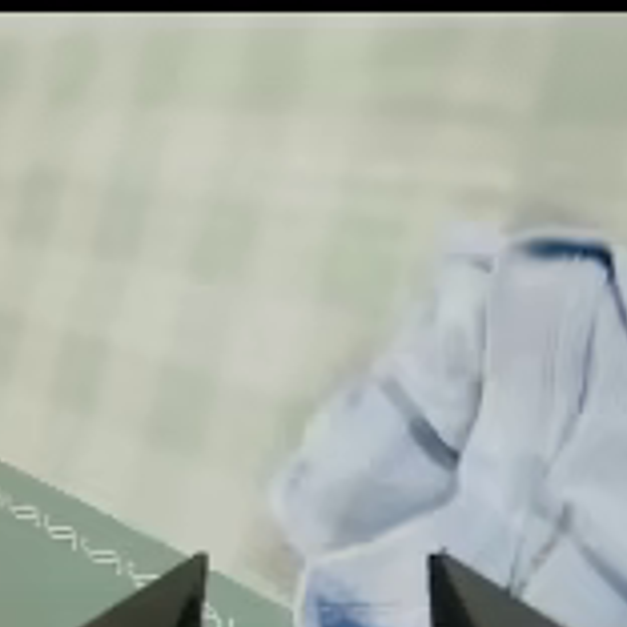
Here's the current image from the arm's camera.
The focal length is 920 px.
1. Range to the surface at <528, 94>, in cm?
~33 centimeters
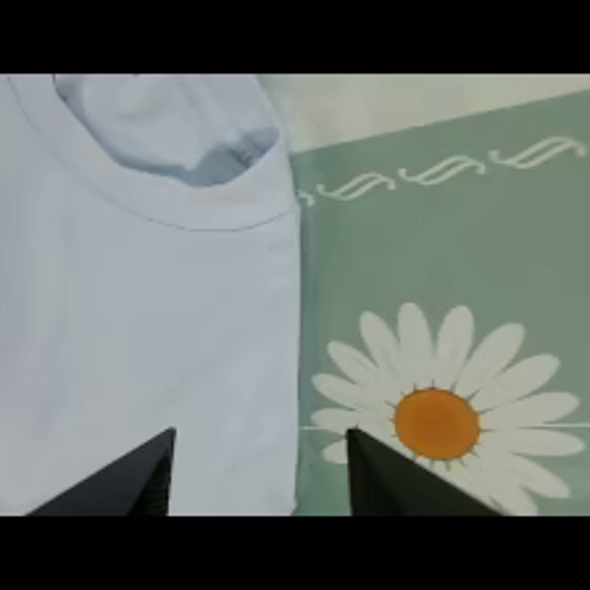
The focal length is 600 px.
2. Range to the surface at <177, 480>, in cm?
~35 centimeters
